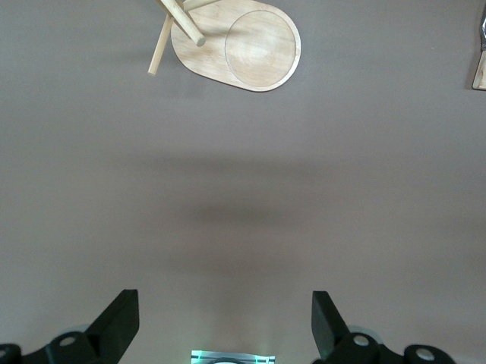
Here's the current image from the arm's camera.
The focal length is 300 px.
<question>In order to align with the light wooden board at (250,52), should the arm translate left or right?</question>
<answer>right</answer>
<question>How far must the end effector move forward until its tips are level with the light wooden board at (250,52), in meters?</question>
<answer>around 0.351 m</answer>
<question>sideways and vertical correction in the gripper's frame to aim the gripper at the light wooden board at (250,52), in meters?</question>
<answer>right 0.019 m / up 0.255 m</answer>
